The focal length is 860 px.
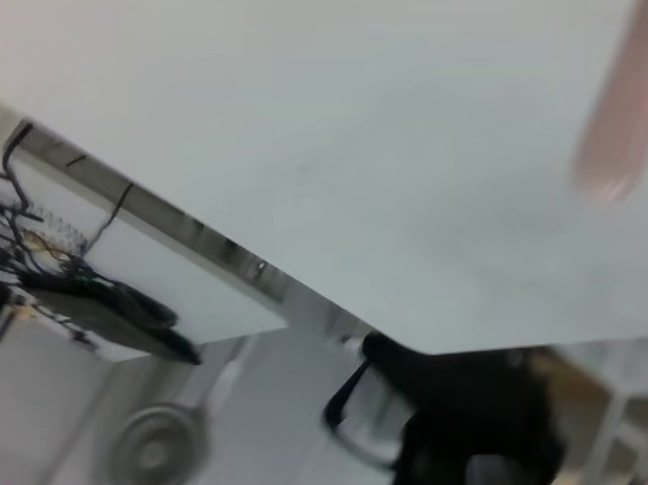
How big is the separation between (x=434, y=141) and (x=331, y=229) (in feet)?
0.550

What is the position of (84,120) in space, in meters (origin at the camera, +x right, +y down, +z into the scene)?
(-0.162, -0.083, 0.598)

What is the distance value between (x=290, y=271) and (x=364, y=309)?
68mm

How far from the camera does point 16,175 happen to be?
1077 mm

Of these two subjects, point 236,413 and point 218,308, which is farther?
point 236,413

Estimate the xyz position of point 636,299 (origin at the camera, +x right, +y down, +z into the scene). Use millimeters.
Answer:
(173, 32, 471)

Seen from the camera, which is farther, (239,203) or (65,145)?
(65,145)

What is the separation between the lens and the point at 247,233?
654mm

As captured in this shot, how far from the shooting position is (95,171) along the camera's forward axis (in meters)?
1.038

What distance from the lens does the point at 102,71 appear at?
0.516m

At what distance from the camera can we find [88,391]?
229.5cm

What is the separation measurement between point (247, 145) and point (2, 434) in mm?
1940

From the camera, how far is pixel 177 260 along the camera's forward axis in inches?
43.12

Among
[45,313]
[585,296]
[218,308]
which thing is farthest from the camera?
[45,313]

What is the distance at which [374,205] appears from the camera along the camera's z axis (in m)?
0.515

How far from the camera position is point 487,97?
1.219 feet

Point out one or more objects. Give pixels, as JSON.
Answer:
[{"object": "spoon handle", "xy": [641, 78]}]

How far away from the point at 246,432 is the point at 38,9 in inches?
81.12
